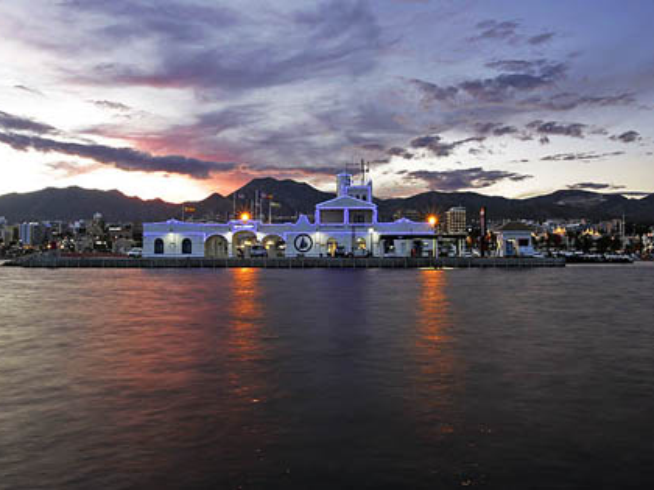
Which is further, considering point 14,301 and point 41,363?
point 14,301

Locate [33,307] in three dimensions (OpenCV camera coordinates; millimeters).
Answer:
(-14437, 3074, 31863)

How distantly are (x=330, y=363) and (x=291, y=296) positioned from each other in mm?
21589

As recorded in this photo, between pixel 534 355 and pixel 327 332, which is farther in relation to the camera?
pixel 327 332

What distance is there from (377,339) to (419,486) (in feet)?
41.0

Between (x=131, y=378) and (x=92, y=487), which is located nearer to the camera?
(x=92, y=487)

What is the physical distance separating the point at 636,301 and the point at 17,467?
108ft

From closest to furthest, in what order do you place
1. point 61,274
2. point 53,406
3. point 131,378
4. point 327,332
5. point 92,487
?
1. point 92,487
2. point 53,406
3. point 131,378
4. point 327,332
5. point 61,274

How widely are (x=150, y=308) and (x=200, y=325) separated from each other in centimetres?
777

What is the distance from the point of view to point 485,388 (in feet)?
42.2

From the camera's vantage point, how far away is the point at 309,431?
9.57 meters

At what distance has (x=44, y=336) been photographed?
21.0 metres

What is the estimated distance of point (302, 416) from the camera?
10.6 meters

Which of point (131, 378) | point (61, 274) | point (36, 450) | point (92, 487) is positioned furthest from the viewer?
point (61, 274)

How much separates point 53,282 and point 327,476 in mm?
54161

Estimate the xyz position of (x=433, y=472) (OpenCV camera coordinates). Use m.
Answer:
(1.28, 2.73, 7.70)

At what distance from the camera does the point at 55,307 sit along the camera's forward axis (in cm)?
3173

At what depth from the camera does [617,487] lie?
23.7 feet

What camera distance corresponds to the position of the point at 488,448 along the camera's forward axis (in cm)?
871

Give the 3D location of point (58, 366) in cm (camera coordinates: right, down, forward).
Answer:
(-644, 292, 1552)

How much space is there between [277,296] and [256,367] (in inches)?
874

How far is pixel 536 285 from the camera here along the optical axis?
47.3 m

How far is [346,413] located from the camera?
423 inches
